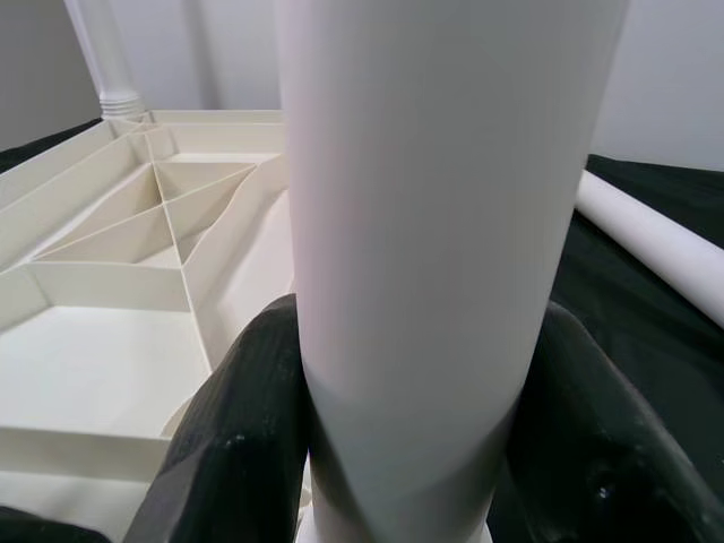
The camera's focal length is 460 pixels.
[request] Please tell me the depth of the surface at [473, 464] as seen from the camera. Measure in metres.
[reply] 0.065 metres.
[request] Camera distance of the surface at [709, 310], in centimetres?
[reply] 23.7 centimetres.
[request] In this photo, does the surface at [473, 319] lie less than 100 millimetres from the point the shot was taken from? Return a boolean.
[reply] True
